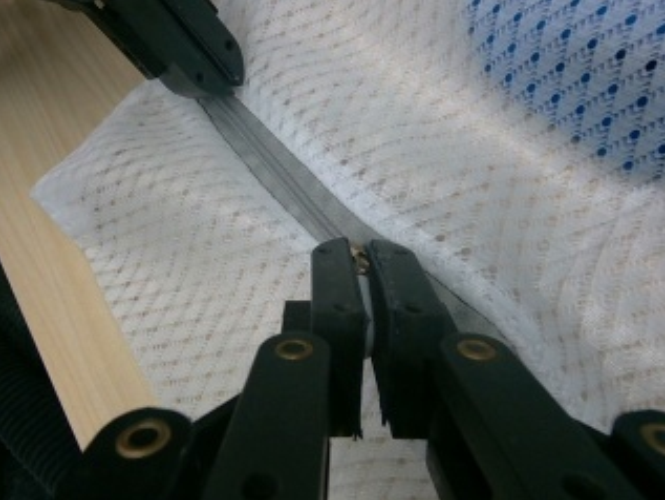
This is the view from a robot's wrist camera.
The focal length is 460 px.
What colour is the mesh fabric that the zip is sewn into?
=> White
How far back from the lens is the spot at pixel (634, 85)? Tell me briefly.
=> 100 mm or so.
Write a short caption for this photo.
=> A black robotic gripper holds the pull of a grey zip on a mesh fabric item.
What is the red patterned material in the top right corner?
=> It's blue, not red: a blue and white mesh-like material.
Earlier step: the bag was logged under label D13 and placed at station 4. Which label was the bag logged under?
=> D13
